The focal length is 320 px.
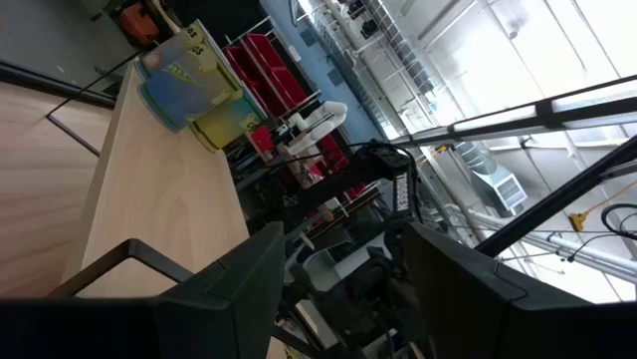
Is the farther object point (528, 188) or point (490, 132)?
point (528, 188)

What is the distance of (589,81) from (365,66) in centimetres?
267.8

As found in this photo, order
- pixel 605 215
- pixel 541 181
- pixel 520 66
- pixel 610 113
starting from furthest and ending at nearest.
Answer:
pixel 541 181
pixel 520 66
pixel 605 215
pixel 610 113

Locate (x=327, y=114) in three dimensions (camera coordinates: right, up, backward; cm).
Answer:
(6.8, 62.5, -294.6)

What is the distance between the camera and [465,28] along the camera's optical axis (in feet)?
10.614

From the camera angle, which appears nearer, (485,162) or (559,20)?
(559,20)

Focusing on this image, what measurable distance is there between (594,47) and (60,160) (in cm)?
321.5

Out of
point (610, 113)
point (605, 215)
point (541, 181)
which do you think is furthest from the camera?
point (541, 181)

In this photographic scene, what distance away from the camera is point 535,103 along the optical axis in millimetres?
2087

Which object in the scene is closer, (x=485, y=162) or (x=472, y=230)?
(x=485, y=162)

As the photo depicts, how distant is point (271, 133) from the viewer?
3241 mm

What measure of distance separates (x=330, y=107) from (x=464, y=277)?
298.9 centimetres

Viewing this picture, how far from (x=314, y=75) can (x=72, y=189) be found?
453.9 centimetres

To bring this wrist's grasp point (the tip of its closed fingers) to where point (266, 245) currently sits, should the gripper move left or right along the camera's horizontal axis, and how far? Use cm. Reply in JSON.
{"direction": "left", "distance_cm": 2.4}

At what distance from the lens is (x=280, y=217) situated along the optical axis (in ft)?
2.440

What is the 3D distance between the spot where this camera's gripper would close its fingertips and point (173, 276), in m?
0.089

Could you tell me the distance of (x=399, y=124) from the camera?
4587 mm

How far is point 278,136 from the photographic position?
307.2 cm

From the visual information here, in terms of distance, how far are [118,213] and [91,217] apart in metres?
0.020

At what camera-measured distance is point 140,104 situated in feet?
1.113

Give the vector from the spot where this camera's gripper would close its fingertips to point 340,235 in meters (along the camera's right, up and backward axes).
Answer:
(0.234, -0.615, -3.760)

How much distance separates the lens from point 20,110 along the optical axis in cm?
38.9

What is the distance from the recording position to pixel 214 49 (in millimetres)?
353

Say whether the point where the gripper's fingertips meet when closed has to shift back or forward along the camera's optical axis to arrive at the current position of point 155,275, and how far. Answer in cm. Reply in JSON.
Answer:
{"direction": "forward", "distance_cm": 6.6}

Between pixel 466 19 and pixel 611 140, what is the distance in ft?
5.474

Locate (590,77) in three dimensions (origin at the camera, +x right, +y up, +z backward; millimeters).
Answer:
(2123, 828, -2504)

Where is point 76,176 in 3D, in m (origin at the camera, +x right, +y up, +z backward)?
(-0.311, 0.009, -0.406)
